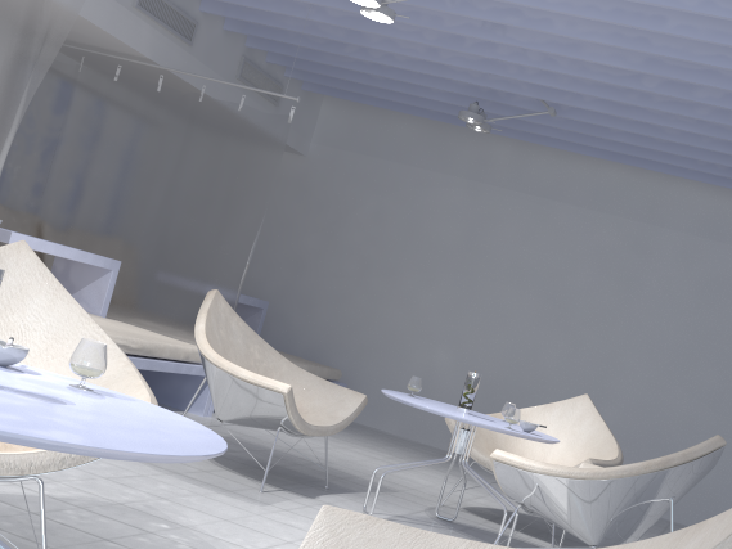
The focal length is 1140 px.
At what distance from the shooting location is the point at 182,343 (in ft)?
21.4

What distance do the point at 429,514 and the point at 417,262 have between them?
408cm

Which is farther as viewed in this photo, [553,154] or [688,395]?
[553,154]

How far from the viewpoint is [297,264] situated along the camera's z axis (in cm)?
959

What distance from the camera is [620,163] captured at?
883 centimetres

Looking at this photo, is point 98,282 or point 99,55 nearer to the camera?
point 98,282

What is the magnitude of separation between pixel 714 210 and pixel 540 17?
3359 mm

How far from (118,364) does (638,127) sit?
510cm

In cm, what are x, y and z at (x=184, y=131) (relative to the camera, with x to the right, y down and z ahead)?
(-110, -86, 715)

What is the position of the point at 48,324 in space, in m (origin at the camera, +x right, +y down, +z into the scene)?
(-0.82, 0.13, 3.03)

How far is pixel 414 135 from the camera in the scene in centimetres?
941

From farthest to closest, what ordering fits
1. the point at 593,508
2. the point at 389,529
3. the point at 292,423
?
the point at 292,423
the point at 593,508
the point at 389,529

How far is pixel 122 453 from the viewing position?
1.60m

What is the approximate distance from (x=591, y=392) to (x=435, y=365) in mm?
1267

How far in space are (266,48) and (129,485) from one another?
4.73 metres

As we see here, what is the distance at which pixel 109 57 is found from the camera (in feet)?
25.2

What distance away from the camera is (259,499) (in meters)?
4.57

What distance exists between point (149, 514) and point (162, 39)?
4.29 metres

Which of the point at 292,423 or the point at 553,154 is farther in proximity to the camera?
the point at 553,154

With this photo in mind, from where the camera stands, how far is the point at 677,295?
854cm

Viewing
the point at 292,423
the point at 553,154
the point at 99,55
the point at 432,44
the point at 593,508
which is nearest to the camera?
the point at 593,508

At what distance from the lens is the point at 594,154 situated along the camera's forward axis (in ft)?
27.7

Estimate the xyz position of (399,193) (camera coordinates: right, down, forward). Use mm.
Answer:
(277, -657, 9387)
